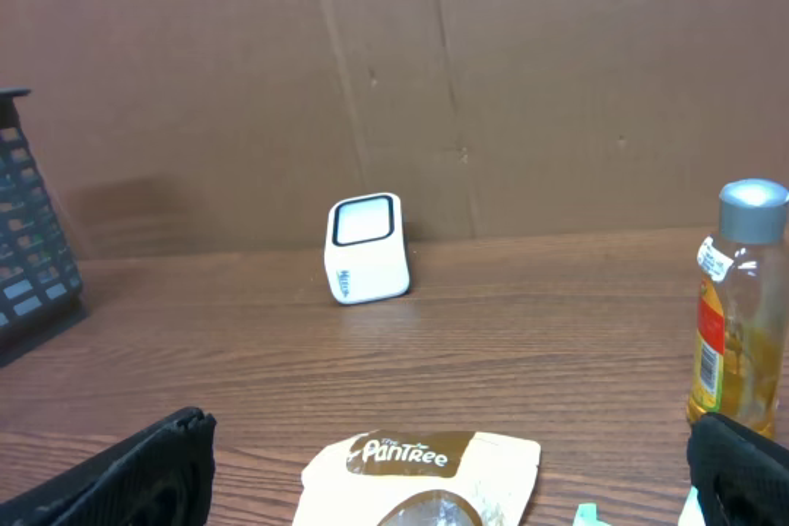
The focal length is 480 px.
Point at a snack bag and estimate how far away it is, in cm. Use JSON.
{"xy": [387, 479], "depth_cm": 27.0}
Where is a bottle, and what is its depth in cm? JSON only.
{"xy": [745, 253], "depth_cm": 24.1}
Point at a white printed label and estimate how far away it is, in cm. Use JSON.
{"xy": [716, 263], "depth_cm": 25.0}
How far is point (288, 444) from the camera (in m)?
0.36
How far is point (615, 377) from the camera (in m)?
0.37
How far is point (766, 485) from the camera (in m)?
0.07
